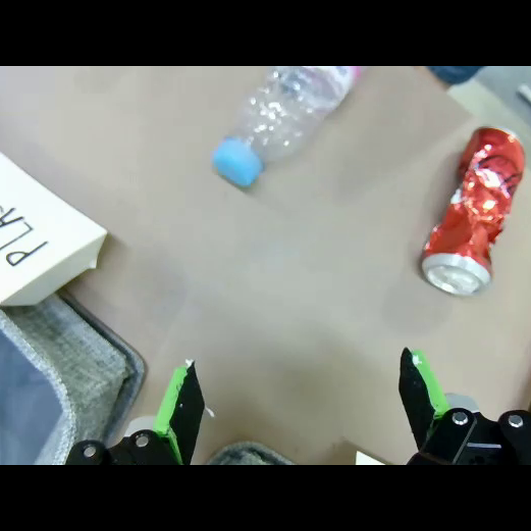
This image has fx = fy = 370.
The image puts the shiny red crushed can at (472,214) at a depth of 9.1 in.
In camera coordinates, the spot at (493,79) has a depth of 52.8 in.
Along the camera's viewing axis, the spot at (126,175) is 10.1 in out.
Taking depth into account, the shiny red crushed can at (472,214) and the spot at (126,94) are 11.0 in apart.
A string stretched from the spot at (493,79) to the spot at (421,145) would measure 63.0 in.
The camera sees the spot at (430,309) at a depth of 10.2 in.
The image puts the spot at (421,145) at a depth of 11.0 in.
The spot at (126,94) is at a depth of 10.5 in.
